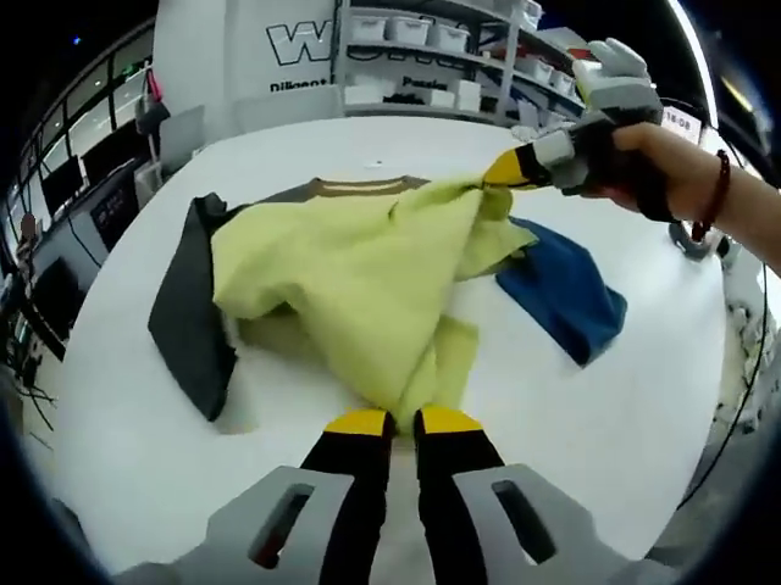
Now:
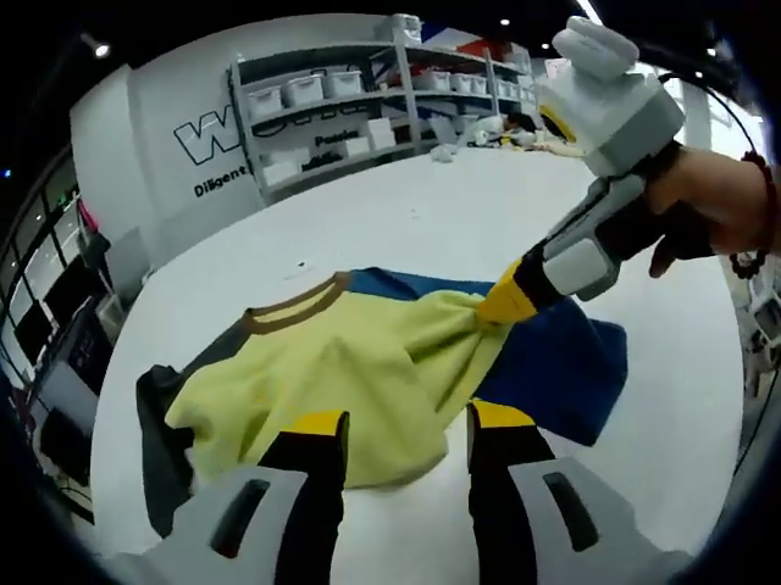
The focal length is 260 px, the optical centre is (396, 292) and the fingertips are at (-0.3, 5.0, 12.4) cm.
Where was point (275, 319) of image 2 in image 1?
[342, 189]
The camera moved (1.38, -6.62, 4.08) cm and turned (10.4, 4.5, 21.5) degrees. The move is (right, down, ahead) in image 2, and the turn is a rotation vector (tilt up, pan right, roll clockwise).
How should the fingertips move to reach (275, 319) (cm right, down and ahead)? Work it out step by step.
Match in image 1: (342, 189)
Lens distortion: too large to triangulate
Depth by eye ≈ 27.0 cm
Right of the camera ≈ -13.7 cm
Down from the camera ≈ 3.2 cm
Offset = (right, down, depth) - fingertips = (-13.7, 3.2, 27.0) - (-0.3, 5.0, 12.4) = (-13.4, -1.8, 14.6) cm
If I closed now, would that point be between the fingertips? no
